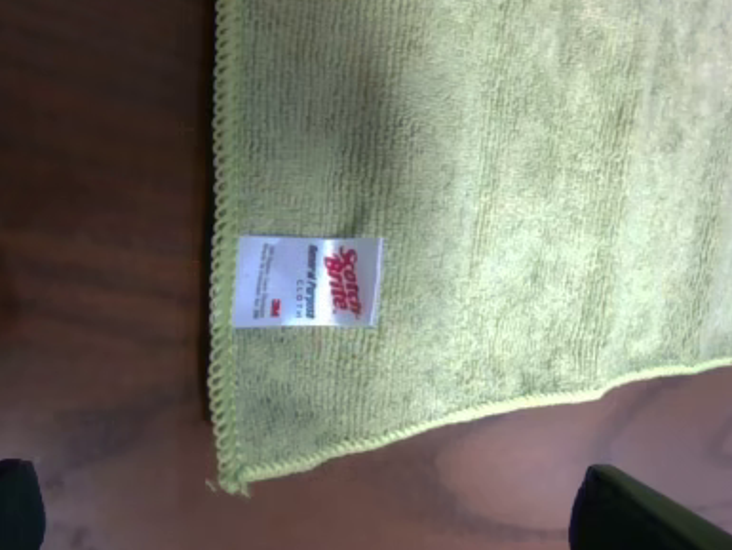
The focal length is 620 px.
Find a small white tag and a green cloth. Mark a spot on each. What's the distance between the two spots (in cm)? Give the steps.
Small white tag: at (307, 276), depth ~ 14.4 cm
Green cloth: at (552, 105), depth ~ 17.9 cm
Difference across the image ~ 8.7 cm
Depth difference = 17.9 - 14.4 = 3.5 cm
Distance = sqrt(difference across the image**2 + depth difference**2) = sqrt(8.7**2 + 3.5**2) = 9.4 cm
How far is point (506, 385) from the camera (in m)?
0.189
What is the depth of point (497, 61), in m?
0.164
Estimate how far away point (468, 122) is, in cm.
16.3
